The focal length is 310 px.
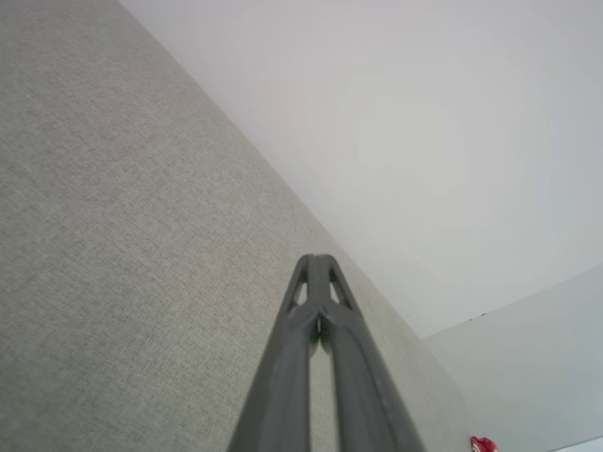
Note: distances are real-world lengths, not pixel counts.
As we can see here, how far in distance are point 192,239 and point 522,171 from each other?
61.8 centimetres

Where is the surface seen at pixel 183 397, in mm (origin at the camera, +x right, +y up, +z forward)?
(-68, -99, 183)

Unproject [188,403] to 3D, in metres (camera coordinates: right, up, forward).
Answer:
(-0.065, -0.103, 0.182)

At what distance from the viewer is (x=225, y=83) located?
0.554 metres

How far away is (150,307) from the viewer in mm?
192

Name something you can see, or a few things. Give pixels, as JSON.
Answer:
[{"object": "garment", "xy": [482, 445]}]

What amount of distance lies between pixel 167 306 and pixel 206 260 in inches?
1.90

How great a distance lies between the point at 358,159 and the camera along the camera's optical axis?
0.603 metres

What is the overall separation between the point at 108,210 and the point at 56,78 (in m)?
0.114

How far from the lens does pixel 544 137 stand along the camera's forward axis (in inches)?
20.47

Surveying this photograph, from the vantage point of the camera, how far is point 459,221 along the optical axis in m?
0.649

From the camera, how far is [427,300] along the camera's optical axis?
2.583ft

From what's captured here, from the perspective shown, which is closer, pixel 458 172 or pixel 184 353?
pixel 184 353

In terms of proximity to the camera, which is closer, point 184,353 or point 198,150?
point 184,353

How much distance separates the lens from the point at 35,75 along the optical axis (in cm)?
21.0

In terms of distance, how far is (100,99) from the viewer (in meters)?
0.245

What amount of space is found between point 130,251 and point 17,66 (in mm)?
149

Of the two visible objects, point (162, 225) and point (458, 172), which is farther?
point (458, 172)
